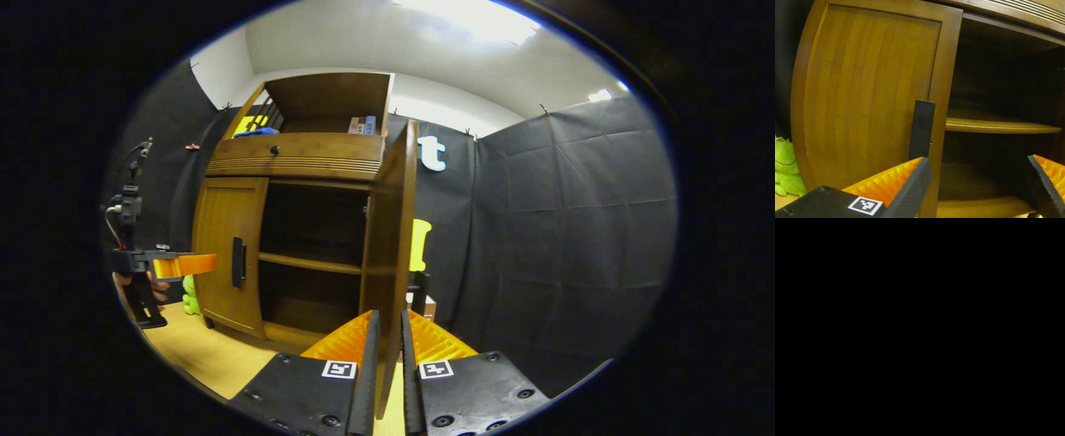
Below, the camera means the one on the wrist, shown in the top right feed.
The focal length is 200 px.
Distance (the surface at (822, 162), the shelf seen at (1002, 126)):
35.7 centimeters
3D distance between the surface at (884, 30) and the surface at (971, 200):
53.2 centimeters
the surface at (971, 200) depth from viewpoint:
51.0 centimeters
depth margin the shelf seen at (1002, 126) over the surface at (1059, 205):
28.7 centimeters
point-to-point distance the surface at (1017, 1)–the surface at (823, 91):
40.3 centimeters
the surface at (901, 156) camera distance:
33.9 centimeters
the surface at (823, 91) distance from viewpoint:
30.8 centimeters
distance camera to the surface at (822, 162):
33.5 centimeters
